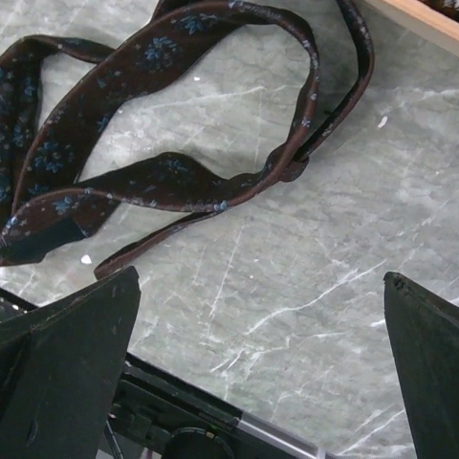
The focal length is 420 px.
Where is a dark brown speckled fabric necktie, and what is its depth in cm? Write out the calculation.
Position in the image: (45, 209)
Edge pixels: (145, 26), (198, 221)
Apparent span = sqrt((198 - 145)**2 + (221 - 26)**2) = 202 px
True span ~ 13.3 cm
Depth = focal length * true span / apparent span = 420 * 13.3 / 202 = 27.7 cm
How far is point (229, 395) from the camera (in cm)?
37.9
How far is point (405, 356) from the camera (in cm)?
12.1
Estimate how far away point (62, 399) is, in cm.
9.6
